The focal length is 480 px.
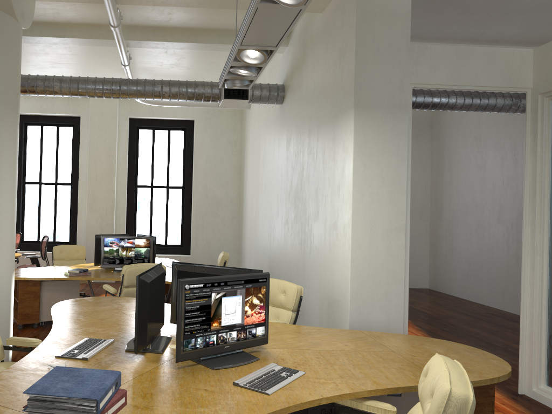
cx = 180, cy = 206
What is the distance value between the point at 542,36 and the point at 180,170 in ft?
44.5

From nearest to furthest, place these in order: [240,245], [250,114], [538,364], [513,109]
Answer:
[538,364]
[513,109]
[250,114]
[240,245]

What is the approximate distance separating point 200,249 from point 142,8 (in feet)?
20.8

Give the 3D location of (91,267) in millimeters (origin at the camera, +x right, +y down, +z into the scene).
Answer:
(-1485, 1001, 7965)

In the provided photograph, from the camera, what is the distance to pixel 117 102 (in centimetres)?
1126

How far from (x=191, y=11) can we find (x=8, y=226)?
12.4 feet

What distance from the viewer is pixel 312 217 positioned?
5.88m

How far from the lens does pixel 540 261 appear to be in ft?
15.1

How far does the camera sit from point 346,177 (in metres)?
4.81

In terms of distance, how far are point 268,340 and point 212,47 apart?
5.38 metres

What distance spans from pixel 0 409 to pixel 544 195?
5.05m

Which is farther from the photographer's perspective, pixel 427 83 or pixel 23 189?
pixel 23 189

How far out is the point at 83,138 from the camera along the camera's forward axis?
1146 cm

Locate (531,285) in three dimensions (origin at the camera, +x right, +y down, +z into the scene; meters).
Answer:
(3.43, 0.77, 4.66)

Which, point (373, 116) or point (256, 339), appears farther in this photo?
point (373, 116)

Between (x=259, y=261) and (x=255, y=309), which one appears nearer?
(x=255, y=309)

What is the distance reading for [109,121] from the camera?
36.9 feet

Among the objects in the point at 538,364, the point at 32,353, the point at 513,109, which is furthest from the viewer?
the point at 513,109

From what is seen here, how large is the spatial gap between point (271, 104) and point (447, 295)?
20.6 feet

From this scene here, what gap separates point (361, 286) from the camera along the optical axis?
4.65m

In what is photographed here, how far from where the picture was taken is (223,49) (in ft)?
24.9

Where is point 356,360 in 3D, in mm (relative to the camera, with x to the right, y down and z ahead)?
(1178, 1029, 3209)

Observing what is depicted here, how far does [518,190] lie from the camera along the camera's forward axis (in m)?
8.81
